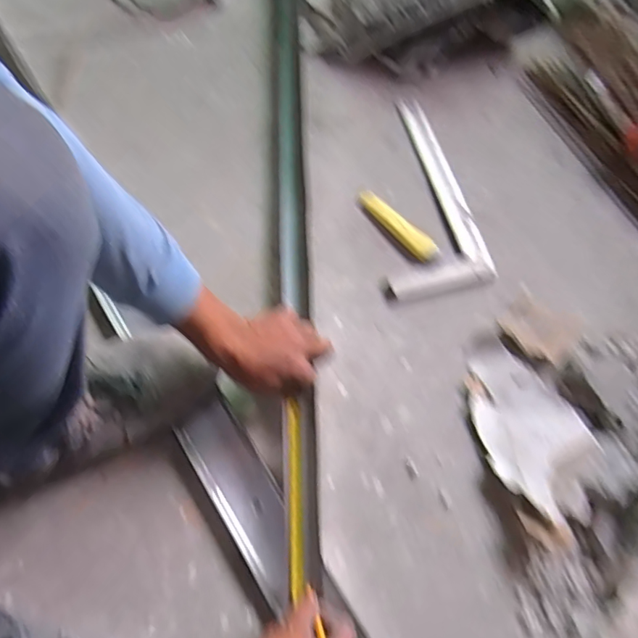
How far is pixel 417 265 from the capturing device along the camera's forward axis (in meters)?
0.761

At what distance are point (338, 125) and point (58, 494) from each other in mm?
693

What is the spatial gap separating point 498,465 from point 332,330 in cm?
28.1

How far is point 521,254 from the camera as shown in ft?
2.571

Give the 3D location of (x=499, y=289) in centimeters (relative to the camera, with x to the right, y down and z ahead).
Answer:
(26.9, -4.4, 74.8)

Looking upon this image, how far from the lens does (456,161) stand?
82.8 centimetres

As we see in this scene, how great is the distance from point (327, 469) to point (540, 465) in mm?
270

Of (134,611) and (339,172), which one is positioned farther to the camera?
(339,172)

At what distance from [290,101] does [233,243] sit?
0.274 m

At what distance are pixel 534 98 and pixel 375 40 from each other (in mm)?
305

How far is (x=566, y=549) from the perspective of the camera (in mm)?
607

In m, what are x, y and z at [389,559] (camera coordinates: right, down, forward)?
(0.086, 0.291, 0.606)

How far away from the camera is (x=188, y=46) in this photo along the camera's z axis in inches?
35.41

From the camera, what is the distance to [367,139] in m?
0.846

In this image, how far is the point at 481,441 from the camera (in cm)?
66.3

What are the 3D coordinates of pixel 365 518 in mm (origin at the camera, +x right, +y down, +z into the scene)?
(58, 249, 625)

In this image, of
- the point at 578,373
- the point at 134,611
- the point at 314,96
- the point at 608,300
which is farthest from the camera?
the point at 314,96

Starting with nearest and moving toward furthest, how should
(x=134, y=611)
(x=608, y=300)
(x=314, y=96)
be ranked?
(x=134, y=611) < (x=608, y=300) < (x=314, y=96)

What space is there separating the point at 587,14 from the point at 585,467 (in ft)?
2.974

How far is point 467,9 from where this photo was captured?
0.866 meters

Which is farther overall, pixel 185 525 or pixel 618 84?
pixel 618 84

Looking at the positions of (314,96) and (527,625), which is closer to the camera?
(527,625)

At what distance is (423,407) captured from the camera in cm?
68.5
